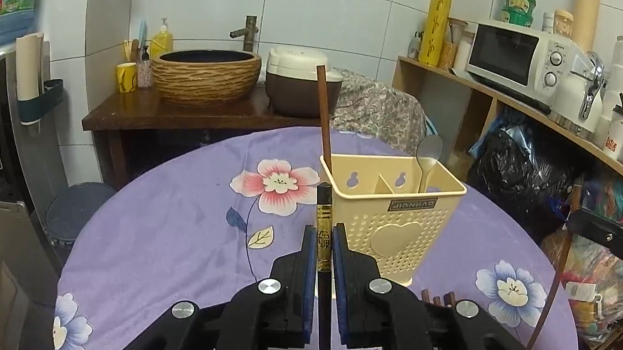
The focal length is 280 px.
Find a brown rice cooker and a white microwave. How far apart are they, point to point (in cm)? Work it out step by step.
Brown rice cooker: at (292, 90), depth ~ 76.4 cm
White microwave: at (522, 62), depth ~ 74.8 cm
Offset in the image plane ~ 79.2 cm
Depth offset = 76.4 - 74.8 = 1.6 cm
Distance = sqrt(offset in the image plane**2 + depth offset**2) = sqrt(79.2**2 + 1.6**2) = 79.2 cm
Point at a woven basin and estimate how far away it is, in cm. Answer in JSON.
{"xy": [200, 78], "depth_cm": 70.9}
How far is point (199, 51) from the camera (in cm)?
95.3
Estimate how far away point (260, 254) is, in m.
0.338
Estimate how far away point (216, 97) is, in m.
0.772
